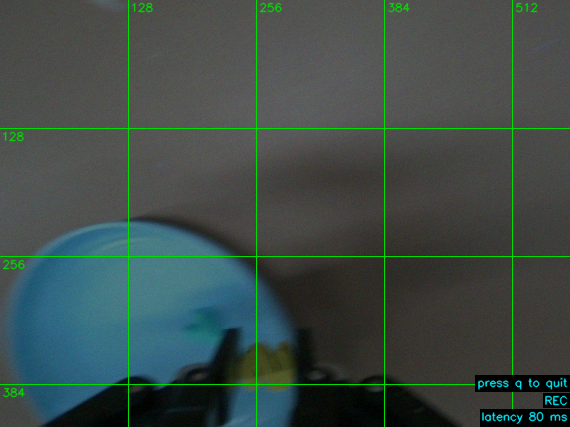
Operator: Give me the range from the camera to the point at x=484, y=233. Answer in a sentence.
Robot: The z-distance from the camera to the point at x=484, y=233 is 0.208 m.
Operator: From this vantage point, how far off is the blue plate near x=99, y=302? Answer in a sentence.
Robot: The range from the camera to the blue plate near x=99, y=302 is 0.237 m.
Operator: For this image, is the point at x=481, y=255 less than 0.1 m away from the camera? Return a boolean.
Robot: False
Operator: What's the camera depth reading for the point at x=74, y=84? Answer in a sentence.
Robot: The point at x=74, y=84 is at a depth of 0.212 m.
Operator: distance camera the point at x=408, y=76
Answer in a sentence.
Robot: In this image, the depth of the point at x=408, y=76 is roughly 0.193 m.
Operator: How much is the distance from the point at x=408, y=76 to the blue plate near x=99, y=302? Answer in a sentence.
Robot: The blue plate near x=99, y=302 lies at a distance from the point at x=408, y=76 of about 0.245 m.
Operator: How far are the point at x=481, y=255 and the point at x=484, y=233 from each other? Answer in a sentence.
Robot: The direct distance between the point at x=481, y=255 and the point at x=484, y=233 works out to 0.014 m.
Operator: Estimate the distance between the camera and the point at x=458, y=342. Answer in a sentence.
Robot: The z-distance from the camera to the point at x=458, y=342 is 0.226 m.
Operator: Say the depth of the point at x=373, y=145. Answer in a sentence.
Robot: The point at x=373, y=145 lies at roughly 0.203 m from the camera.
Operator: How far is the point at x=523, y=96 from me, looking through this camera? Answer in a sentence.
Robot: The range from the camera to the point at x=523, y=96 is 0.189 m.
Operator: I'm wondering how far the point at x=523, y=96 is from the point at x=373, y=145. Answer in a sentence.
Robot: Taking depth into account, the point at x=373, y=145 and the point at x=523, y=96 are 0.085 m apart.
